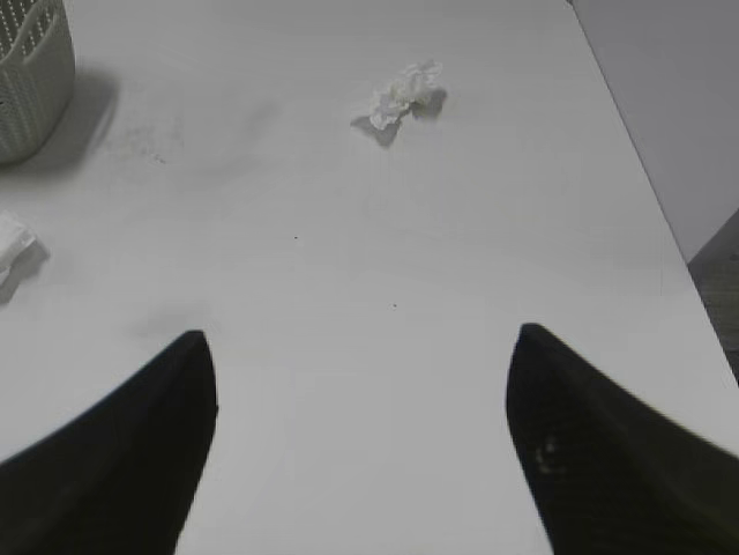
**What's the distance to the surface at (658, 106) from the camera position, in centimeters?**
47.0 centimeters.

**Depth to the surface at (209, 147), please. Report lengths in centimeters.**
48.1 centimeters.

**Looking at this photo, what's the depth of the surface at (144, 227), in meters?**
0.427 meters.

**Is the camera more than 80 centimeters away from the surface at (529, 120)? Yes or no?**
No.

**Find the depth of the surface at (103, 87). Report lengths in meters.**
0.522 meters.

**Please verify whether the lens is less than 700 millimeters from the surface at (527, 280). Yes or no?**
Yes.

